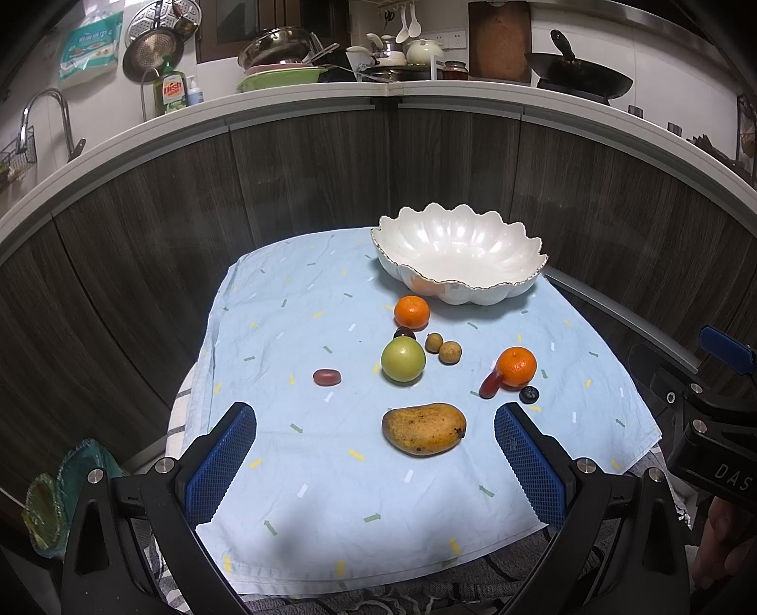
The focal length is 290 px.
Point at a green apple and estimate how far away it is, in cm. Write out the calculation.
Location: (403, 357)
Endpoints: (387, 375), (419, 343)
Size in the image = sqrt((419 - 387)^2 + (375 - 343)^2) = 45 px
Actual size: about 4.7 cm
Distance from the camera = focal length * actual size / size in the image = 290 * 4.7 / 45 = 30.3 cm
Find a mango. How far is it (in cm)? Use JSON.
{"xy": [426, 430], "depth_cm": 23.5}
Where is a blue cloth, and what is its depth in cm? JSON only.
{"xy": [306, 304], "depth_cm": 42.1}
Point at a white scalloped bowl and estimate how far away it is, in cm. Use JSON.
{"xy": [461, 255], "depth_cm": 50.9}
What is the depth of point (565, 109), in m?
0.34
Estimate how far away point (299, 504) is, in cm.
21.2
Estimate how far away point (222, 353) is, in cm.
34.7
